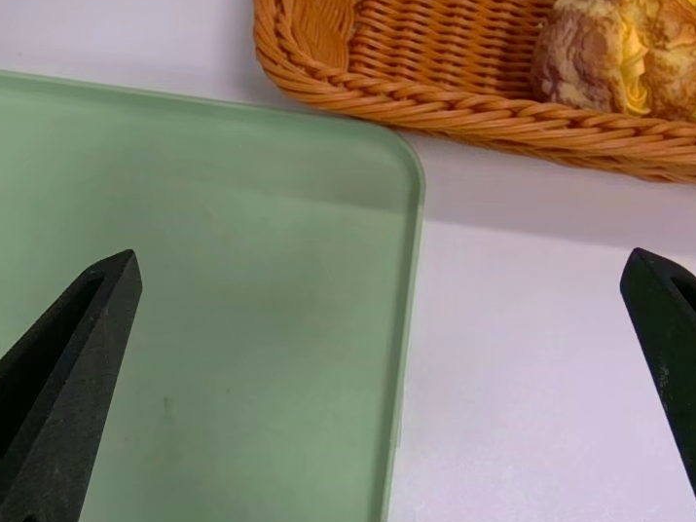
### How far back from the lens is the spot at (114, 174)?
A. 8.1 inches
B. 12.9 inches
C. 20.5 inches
B

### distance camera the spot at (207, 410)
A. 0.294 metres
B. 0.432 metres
A

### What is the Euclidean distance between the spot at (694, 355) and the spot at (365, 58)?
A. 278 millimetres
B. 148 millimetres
A

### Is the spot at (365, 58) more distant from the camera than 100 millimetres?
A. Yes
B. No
A

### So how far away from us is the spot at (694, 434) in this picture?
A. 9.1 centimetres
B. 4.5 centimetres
A

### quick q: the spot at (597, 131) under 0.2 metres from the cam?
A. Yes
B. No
B

